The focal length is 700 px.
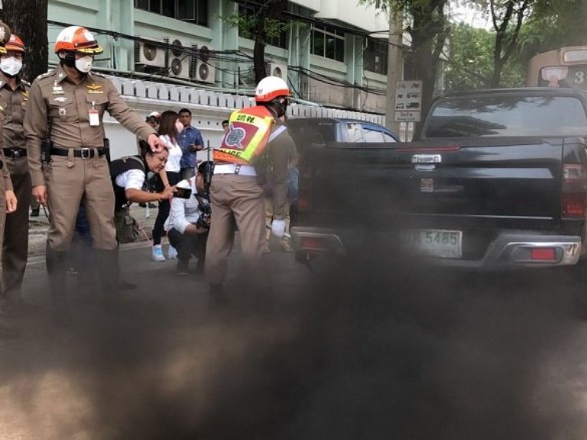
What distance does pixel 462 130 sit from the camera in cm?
641

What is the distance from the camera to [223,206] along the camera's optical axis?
4.86m

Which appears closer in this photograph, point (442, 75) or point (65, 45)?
point (65, 45)

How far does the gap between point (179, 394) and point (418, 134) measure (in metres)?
4.19

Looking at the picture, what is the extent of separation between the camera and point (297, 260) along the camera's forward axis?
5992 mm

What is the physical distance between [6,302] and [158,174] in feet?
6.29

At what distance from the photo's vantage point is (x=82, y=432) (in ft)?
9.88

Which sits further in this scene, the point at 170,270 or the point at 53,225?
the point at 170,270

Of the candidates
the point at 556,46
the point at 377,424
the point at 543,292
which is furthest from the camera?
the point at 556,46

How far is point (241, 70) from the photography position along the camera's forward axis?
2149 cm

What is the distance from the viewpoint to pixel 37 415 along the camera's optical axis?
3.22 m

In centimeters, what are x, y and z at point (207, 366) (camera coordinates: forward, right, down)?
(365, -45, 77)

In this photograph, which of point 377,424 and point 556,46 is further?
point 556,46

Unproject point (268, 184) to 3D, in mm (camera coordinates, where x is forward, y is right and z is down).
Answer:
(5629, -201, -287)

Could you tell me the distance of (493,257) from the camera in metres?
4.50

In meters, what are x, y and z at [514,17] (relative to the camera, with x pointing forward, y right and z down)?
(16.82, 5.34, -4.88)

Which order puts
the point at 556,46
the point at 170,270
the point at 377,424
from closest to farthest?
1. the point at 377,424
2. the point at 170,270
3. the point at 556,46

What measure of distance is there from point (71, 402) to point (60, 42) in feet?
7.95

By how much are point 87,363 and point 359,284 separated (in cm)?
198

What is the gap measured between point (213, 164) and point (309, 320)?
1.53 metres

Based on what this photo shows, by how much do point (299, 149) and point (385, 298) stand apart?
417cm

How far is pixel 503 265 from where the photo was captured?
14.7ft

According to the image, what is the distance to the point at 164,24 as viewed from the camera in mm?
19055
